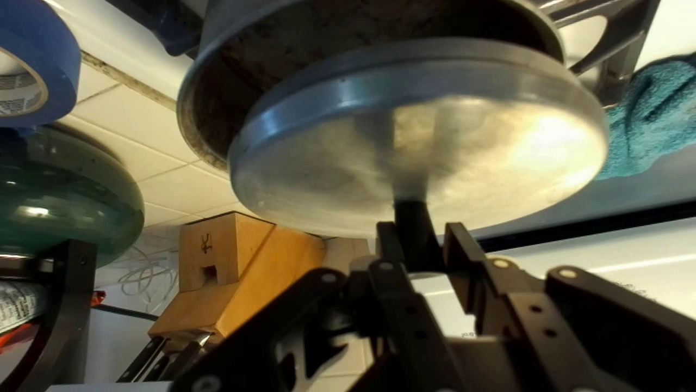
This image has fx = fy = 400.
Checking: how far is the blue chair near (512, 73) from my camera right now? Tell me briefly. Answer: This image doesn't seem to have a blue chair in it.
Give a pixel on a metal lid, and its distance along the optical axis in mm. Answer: (489, 152), 139 millimetres
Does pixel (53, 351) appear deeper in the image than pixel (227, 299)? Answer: nope
